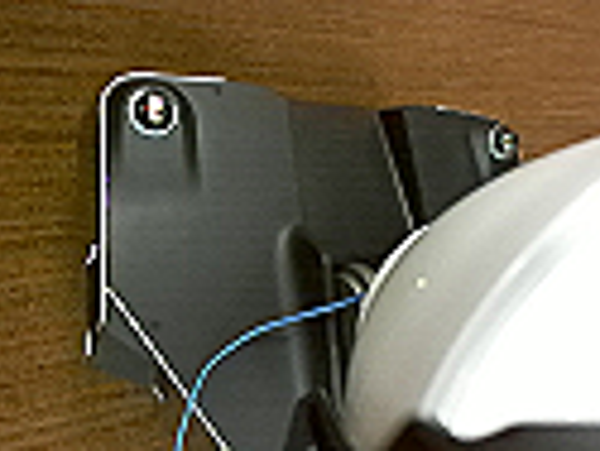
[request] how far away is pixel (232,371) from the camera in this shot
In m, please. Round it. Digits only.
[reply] 0.43
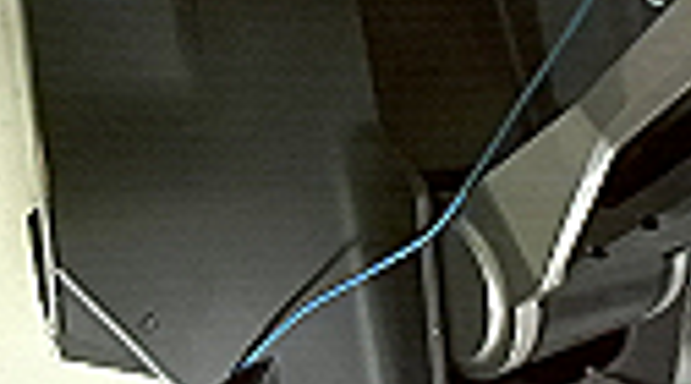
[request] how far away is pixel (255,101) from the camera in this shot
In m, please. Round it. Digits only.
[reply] 0.34
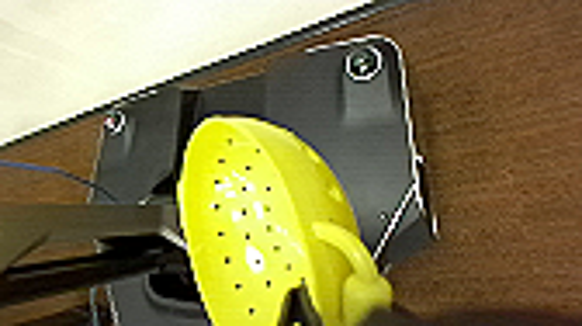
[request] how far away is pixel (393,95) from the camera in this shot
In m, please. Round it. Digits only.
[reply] 0.45
